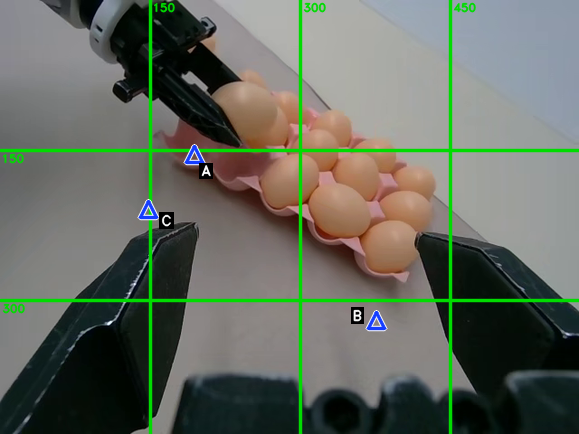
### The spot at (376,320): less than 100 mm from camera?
No.

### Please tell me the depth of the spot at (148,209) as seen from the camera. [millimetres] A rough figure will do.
271

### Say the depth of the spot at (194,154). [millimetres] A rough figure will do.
288

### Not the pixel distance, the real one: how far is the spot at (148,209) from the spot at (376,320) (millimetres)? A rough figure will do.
189

